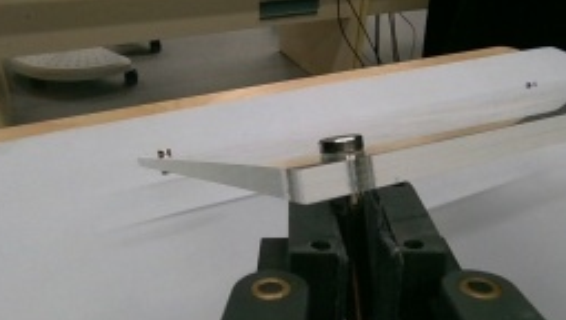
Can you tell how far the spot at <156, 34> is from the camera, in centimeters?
Roughly 138.2 centimeters.

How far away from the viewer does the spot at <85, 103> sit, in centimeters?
I'd say 168.5 centimeters.

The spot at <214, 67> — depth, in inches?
78.6 inches or so.

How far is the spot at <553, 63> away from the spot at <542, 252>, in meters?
roughly 0.379 meters

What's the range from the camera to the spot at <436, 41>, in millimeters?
Its depth is about 1601 millimeters.

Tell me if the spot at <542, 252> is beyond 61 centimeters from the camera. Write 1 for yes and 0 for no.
0

